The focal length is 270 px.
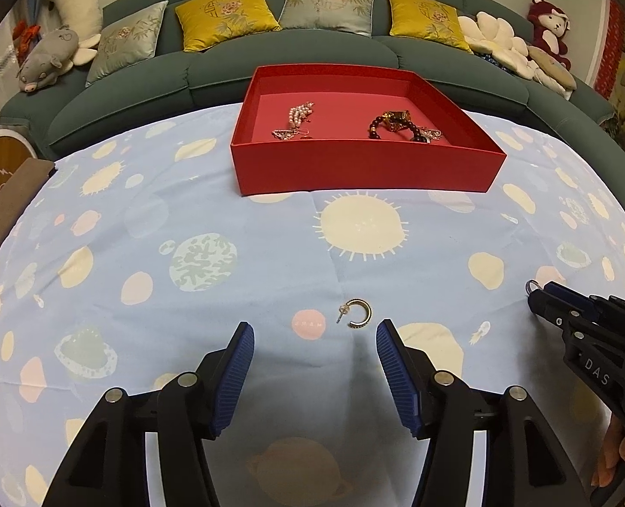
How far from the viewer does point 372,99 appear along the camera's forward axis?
0.342 m

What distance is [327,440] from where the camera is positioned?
110 millimetres

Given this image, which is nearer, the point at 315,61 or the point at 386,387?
the point at 386,387

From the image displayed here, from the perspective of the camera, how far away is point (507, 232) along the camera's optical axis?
7.58 inches

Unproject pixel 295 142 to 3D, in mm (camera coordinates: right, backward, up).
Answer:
(-12, -174, 77)

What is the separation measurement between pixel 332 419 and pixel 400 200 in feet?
0.561

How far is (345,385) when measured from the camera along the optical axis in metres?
0.128

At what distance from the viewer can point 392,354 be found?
9.8 cm

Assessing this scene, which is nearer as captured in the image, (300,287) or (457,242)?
(300,287)

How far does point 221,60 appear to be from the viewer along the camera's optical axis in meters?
0.656

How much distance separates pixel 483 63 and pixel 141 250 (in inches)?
53.31

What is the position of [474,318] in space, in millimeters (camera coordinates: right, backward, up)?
(106, -149, -42)

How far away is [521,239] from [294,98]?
1.091 ft

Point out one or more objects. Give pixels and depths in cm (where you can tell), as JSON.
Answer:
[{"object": "pale-blue tablecloth", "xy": [151, 214], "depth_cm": 20.4}, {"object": "curved dark-green sofa", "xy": [322, 54], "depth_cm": 68.1}, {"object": "white plush animal", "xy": [77, 4]}, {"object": "grey plush pig", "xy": [46, 59]}]

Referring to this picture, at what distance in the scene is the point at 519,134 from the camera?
33.6 cm

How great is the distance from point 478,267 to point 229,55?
3.002 ft

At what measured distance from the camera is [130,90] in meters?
0.625

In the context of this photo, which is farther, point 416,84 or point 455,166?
point 416,84
